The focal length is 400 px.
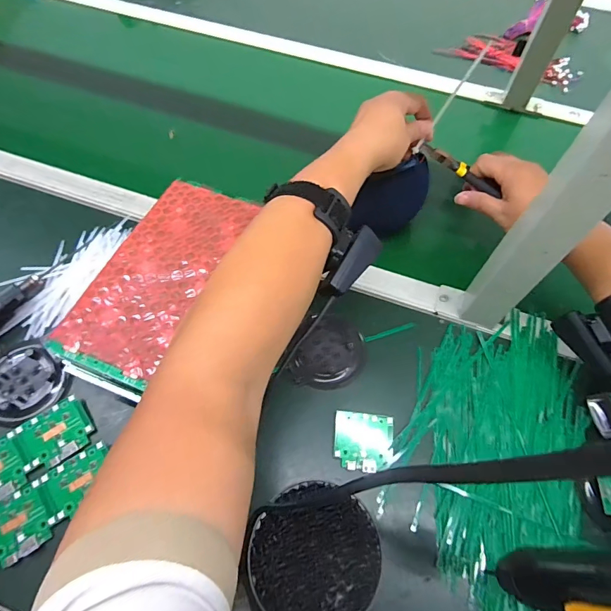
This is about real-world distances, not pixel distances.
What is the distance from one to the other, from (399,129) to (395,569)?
41.2 cm

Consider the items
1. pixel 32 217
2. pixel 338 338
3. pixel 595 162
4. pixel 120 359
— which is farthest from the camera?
pixel 32 217

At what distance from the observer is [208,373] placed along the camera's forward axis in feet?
0.753

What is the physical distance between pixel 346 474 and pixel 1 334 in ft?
1.335

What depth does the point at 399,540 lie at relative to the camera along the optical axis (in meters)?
0.366

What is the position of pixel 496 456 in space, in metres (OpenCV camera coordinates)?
(0.194, 0.152, 0.401)

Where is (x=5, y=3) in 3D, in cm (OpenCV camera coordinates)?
(-62.4, -63.0, 83.1)

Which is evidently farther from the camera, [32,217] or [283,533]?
[32,217]

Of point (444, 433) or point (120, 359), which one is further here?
point (444, 433)

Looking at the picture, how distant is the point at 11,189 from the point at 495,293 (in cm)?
72.5

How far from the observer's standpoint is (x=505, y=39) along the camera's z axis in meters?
0.764

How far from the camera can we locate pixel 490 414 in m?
0.420

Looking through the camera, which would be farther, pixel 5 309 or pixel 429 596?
pixel 5 309

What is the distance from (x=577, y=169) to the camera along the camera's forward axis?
26.7 cm

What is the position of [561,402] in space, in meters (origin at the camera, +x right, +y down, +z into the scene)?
(0.280, 0.105, 0.428)

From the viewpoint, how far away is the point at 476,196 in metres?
0.447

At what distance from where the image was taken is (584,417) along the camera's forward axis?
16.59 inches

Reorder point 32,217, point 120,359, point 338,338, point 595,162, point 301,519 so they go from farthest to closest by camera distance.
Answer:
point 32,217
point 338,338
point 301,519
point 120,359
point 595,162

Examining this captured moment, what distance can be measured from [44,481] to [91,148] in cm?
128.0

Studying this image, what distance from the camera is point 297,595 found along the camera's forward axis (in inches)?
13.52

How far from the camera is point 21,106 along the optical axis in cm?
119.0

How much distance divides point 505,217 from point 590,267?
10.0 cm

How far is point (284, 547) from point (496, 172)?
43.0 cm
